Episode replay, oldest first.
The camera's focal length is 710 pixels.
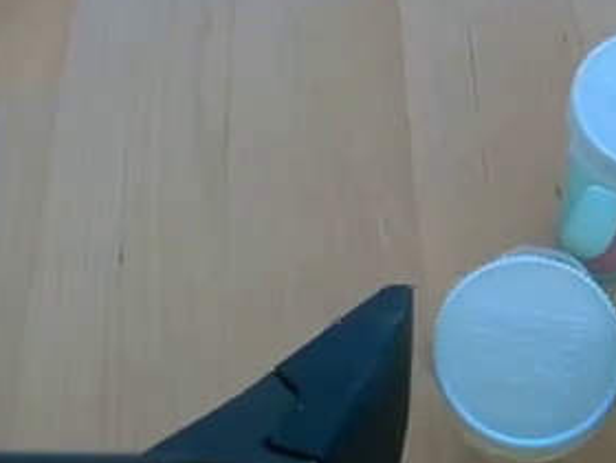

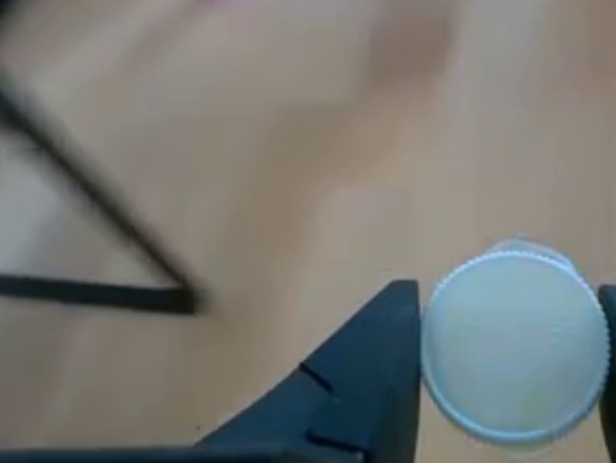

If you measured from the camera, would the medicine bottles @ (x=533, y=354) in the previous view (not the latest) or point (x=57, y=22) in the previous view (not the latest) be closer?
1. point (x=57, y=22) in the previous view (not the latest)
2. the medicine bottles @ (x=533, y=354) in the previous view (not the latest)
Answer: 2
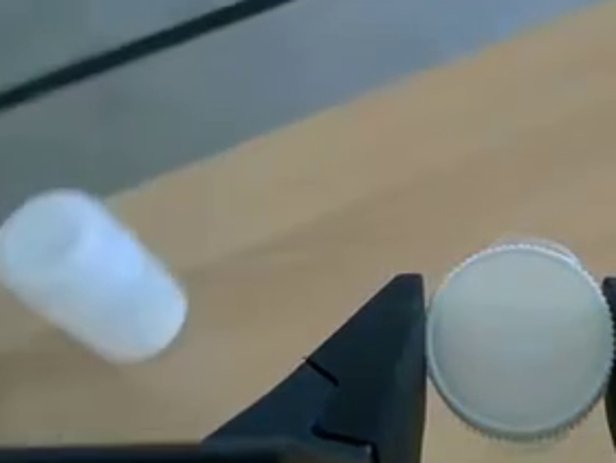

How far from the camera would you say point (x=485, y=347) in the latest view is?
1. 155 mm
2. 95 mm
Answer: 2
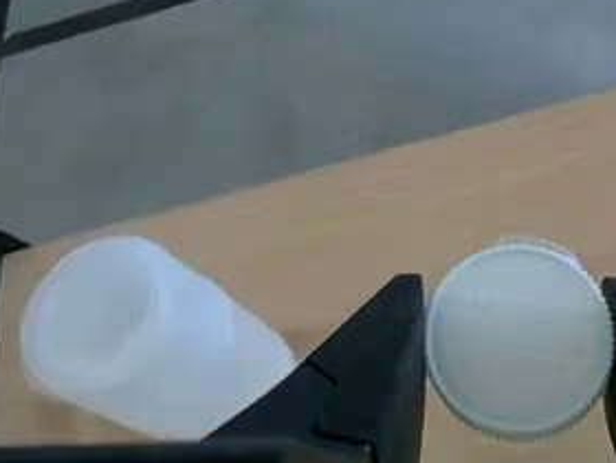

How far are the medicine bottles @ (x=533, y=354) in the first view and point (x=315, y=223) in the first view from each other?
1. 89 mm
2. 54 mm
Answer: 1
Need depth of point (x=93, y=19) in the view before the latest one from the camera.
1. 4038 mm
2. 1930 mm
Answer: 2
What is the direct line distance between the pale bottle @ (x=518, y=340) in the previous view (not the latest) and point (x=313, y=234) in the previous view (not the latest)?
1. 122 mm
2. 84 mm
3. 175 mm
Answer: 3
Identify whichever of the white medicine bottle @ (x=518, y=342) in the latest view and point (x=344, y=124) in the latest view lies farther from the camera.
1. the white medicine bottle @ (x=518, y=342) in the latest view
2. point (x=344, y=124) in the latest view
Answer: 2
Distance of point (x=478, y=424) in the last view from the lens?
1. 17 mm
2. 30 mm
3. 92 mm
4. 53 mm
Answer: 3
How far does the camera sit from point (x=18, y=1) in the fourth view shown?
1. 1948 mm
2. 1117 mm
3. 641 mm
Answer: 1
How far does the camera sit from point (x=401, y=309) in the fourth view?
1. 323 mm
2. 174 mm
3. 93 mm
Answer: 3
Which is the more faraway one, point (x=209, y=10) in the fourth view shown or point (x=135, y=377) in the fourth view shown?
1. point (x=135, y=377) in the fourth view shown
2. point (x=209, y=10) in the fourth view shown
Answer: 2
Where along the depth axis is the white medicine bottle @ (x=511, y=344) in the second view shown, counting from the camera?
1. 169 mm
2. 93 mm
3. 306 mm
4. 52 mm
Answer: 2
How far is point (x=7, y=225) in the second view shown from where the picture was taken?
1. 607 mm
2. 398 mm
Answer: 2
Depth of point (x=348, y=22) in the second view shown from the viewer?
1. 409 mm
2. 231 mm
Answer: 1
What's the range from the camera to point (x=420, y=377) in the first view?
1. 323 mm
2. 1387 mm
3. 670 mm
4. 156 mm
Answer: 4
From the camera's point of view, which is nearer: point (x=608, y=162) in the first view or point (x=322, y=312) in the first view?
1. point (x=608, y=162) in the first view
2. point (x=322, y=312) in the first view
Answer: 1
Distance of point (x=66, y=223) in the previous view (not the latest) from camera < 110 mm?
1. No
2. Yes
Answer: 1
